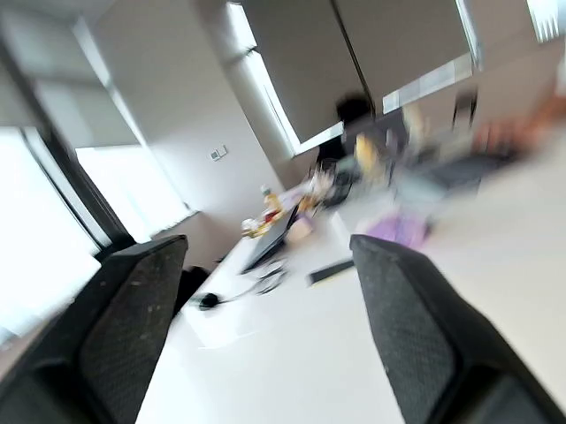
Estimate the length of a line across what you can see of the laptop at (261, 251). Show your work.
True size ~ 25.1 cm
Endpoints: (241, 272), (294, 219)
Apparent size = sqrt((294 - 241)**2 + (272 - 219)**2) = 75 px
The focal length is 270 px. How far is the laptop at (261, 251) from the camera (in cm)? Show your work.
Distance = focal length * true size / apparent size = 270 * 25.1 / 75 = 90.4 cm
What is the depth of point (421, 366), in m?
0.061
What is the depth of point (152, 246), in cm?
8.2
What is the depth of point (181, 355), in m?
0.600
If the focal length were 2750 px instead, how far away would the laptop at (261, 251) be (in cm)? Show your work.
Distance = focal length * true size / apparent size = 2750 * 25.1 / 75 = 920.3 cm
